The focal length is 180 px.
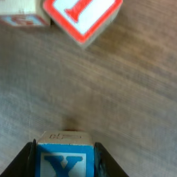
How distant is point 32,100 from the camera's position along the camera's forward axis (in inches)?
4.92

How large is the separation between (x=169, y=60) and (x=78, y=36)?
66 millimetres

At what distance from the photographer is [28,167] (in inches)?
2.75

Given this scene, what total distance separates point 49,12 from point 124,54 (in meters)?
0.057

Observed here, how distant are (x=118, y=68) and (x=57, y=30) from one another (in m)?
0.048

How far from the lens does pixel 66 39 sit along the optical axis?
0.391 feet

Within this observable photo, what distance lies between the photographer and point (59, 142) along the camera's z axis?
0.084 meters

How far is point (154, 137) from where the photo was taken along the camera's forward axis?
4.99 inches

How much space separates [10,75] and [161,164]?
12.5 centimetres

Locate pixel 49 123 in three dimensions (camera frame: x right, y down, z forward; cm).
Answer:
(-2.9, 2.6, 12.7)

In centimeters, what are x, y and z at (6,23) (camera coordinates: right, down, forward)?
(-5.3, -4.3, 10.7)

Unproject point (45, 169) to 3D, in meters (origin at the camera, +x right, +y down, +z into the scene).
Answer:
(-0.020, 0.039, 0.082)

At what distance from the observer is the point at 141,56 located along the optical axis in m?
0.120

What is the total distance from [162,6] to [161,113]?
0.069 metres

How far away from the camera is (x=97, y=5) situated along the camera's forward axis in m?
0.086

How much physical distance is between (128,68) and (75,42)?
4.0 centimetres

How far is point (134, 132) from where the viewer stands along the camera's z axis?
12.6 centimetres

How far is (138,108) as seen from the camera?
0.124m
